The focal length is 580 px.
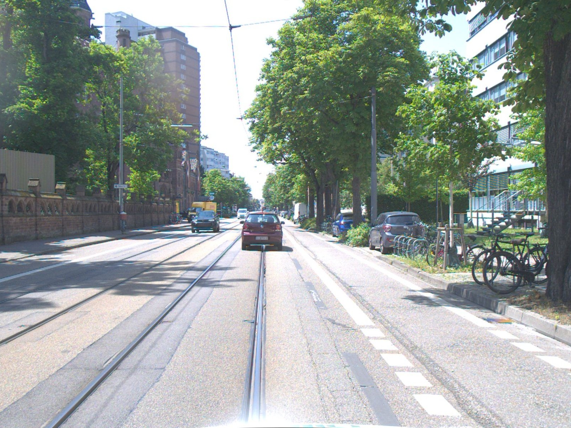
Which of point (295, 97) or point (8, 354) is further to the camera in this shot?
point (295, 97)

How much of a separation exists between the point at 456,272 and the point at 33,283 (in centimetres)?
978

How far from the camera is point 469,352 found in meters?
6.49

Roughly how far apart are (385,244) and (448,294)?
992cm

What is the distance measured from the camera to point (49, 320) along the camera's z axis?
858cm

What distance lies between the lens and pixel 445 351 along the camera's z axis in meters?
6.66

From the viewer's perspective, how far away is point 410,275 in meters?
14.3

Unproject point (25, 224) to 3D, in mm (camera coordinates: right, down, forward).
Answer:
(-12075, 462, 26776)

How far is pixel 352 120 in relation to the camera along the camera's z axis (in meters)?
28.1

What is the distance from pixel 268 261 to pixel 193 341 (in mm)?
10815

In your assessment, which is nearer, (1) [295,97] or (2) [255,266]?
(2) [255,266]

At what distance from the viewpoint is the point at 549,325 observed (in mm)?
7967

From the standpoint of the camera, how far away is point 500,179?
41.3 m

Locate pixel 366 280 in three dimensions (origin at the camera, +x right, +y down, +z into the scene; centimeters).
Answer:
(183, 144, 1302)

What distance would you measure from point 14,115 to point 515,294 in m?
33.4

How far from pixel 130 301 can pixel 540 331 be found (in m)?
6.51

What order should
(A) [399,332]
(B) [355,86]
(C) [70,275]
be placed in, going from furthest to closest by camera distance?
(B) [355,86] → (C) [70,275] → (A) [399,332]

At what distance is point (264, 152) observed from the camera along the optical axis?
53.3 m

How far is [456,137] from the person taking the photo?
49.7ft

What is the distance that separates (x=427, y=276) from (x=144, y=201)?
42.6 m

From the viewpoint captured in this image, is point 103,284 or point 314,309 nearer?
point 314,309

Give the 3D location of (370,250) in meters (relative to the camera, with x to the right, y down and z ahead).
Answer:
(3.37, 1.36, 22.79)

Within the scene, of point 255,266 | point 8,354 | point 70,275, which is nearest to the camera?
point 8,354
